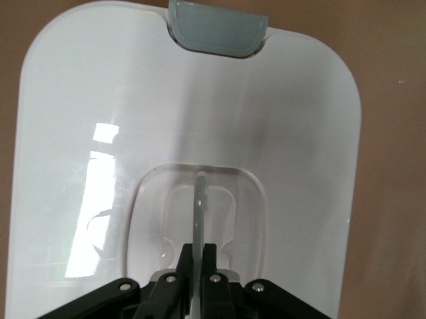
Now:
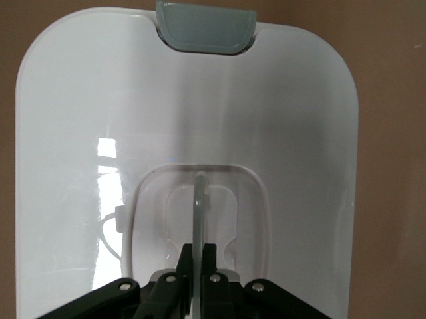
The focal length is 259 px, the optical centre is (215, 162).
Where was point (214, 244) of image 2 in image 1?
on the gripper
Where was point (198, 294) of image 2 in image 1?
on the gripper
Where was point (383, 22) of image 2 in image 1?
[371, 55]
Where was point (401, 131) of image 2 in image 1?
[377, 159]
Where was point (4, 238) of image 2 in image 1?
out of view
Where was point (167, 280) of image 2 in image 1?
on the gripper
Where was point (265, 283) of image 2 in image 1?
on the gripper
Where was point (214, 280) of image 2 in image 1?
on the gripper
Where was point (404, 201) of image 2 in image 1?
[374, 226]
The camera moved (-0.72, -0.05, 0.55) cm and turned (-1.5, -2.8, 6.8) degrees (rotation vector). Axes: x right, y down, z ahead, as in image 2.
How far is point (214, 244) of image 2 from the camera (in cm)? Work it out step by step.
Match in image 1: it moves with the camera, so can't triangulate
Depth by eye ≈ 15.7 cm
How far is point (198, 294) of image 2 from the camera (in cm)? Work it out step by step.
Match in image 1: it moves with the camera, so can't triangulate
Depth by eye ≈ 13.4 cm
